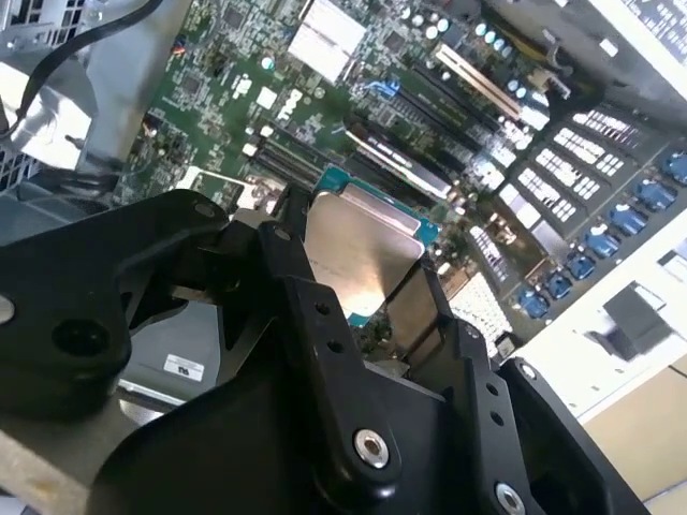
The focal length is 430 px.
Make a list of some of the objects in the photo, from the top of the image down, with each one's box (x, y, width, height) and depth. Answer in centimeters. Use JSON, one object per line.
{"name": "black cable", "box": [0, 0, 162, 142], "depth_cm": 25.2}
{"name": "green motherboard", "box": [117, 0, 421, 205], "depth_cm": 32.2}
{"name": "black cable", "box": [33, 167, 87, 27], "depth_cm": 37.7}
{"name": "black cable", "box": [15, 180, 96, 22], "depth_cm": 38.6}

